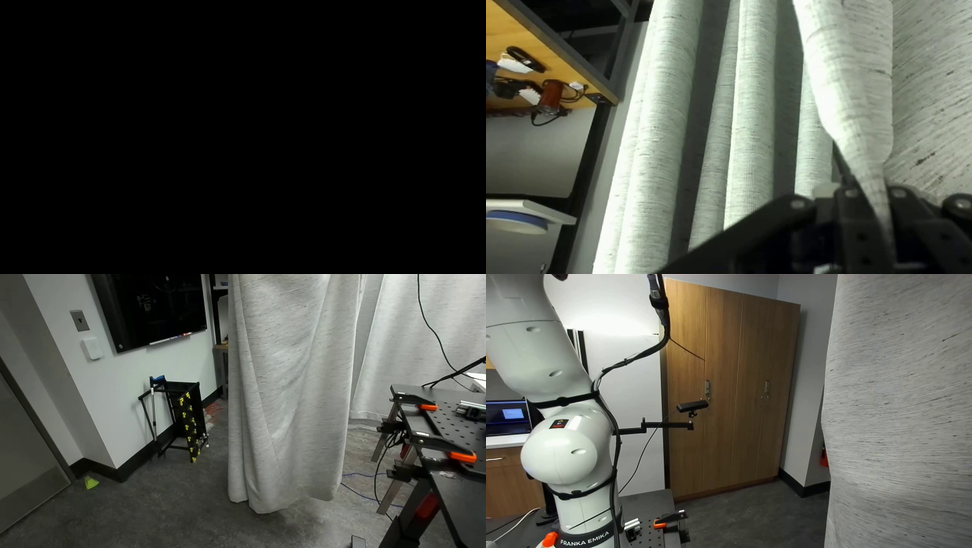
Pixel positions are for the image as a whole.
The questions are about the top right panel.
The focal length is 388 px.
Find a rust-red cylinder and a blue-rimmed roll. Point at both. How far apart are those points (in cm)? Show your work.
Rust-red cylinder: pixel (551, 96), depth: about 160.4 cm
Blue-rimmed roll: pixel (518, 223), depth: about 134.6 cm
Offset in the image plane: about 46.2 cm
Depth offset = 160.4 - 134.6 = 25.8 cm
Straight-line distance = sqrt(offset in the image plane^2 + depth offset^2) = sqrt(46.2^2 + 25.8^2) = 52.9 cm
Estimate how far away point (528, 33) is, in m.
1.354
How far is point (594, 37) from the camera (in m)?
1.879
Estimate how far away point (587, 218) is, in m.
1.480
